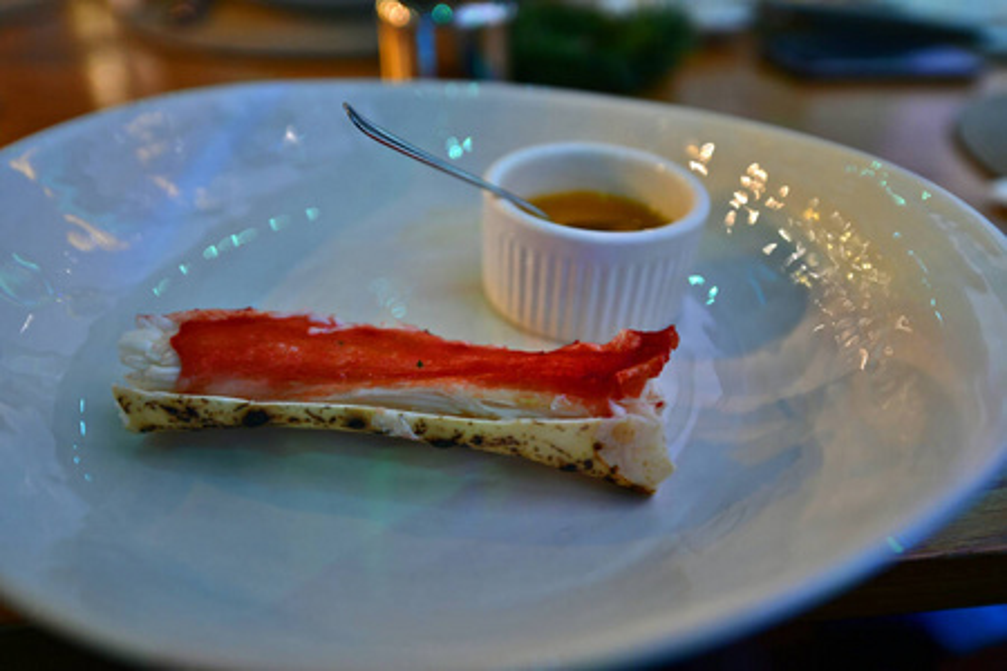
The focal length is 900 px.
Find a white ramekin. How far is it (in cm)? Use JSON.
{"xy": [589, 258], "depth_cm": 24.4}
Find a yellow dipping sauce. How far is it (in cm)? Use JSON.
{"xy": [598, 211], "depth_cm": 27.8}
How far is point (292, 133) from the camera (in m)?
0.30
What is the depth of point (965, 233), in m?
0.22
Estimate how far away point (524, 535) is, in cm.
19.8
